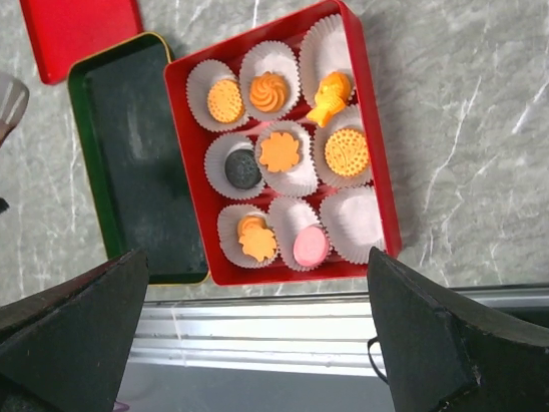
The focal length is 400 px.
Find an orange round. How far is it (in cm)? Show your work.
Position in the image: (347, 149)
Edge pixels: (347, 128), (347, 176)
Size in the image = 176 - 128 = 48 px
Physical size ≈ 4.8 cm
Depth = focal length · physical size / size in the image = 400 · 4.8 / 48 = 40.0 cm
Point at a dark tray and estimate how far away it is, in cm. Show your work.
Position in the image: (115, 86)
Edge pixels: (115, 46), (156, 283)
Size in the image = √((156 - 115)² + (283 - 46)²) = 241 px
Physical size ≈ 31.7 cm
Depth = focal length · physical size / size in the image = 400 · 31.7 / 241 = 52.6 cm
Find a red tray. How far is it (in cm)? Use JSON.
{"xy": [77, 12], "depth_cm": 53.2}
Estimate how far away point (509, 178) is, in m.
0.35
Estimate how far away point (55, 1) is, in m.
0.55
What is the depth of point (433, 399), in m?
0.09
